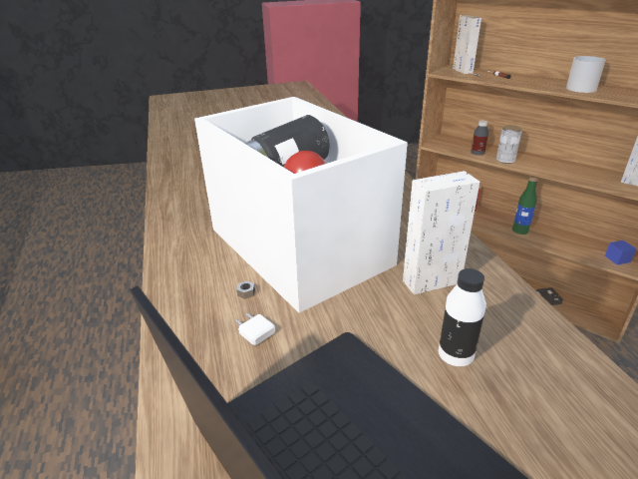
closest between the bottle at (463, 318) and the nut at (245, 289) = the bottle
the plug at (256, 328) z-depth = 25.5 inches
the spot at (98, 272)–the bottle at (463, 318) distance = 76.0 inches
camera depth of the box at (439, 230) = 26.5 inches
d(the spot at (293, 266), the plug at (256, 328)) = 3.9 inches
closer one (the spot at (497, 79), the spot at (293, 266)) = the spot at (293, 266)
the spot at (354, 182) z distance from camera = 25.5 inches
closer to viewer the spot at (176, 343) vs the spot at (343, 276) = the spot at (176, 343)
